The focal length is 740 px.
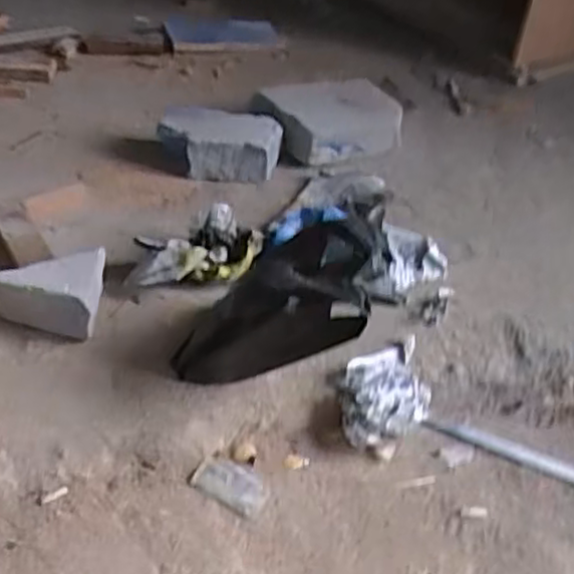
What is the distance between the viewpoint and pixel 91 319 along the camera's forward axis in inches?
37.26

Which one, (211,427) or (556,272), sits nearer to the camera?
(211,427)

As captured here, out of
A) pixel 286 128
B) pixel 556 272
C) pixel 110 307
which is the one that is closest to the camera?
pixel 110 307

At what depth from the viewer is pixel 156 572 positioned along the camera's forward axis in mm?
765

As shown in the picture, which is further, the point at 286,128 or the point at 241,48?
the point at 241,48

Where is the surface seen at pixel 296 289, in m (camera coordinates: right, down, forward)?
(0.010, 0.003, 0.791)

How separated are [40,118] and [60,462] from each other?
2.653 ft

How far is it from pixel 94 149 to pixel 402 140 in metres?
0.57

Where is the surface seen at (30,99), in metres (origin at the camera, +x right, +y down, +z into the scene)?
(-0.505, -0.368, 1.461)

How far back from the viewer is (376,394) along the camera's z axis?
2.933 ft

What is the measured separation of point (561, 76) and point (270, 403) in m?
1.31

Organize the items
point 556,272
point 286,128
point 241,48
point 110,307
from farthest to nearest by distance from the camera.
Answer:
point 241,48
point 286,128
point 556,272
point 110,307

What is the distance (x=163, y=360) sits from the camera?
3.060 feet

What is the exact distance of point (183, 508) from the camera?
820mm

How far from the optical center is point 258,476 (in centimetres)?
85.6

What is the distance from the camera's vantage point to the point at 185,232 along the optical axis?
3.554 ft

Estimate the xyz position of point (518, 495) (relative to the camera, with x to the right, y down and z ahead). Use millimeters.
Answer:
(275, 247, 869)

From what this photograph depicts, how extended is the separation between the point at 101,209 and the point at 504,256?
65.5 centimetres

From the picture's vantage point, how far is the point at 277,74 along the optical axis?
174.4 cm

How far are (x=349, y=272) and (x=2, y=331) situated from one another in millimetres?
459

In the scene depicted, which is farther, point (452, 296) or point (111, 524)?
point (452, 296)

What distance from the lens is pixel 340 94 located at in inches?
56.12

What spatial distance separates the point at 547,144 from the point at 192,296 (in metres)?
0.87
